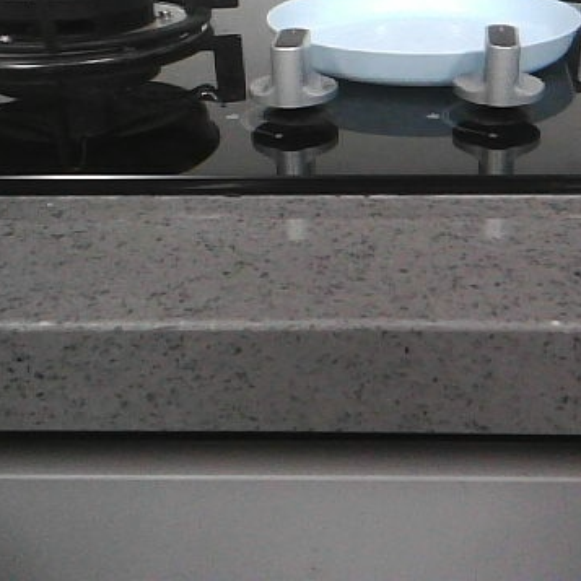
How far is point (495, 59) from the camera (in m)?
0.343
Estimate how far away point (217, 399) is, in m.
0.244
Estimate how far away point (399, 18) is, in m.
0.557
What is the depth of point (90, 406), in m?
0.247
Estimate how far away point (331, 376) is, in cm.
24.1
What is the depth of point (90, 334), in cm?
23.6
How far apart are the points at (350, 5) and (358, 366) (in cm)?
35.7
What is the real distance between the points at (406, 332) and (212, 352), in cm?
5.8
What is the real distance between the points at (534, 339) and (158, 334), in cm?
11.0
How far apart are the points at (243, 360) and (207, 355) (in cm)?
1.1
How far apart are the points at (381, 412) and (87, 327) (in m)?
0.092
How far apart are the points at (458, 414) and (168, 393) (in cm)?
8.9
